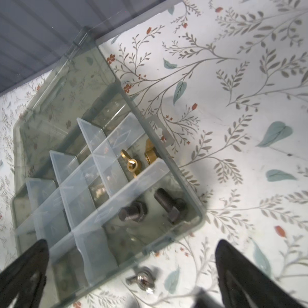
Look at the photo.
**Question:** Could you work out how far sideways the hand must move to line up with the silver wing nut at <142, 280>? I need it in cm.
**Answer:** 1.0 cm to the right

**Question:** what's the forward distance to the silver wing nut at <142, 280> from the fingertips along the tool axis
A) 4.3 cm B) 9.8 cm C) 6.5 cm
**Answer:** C)

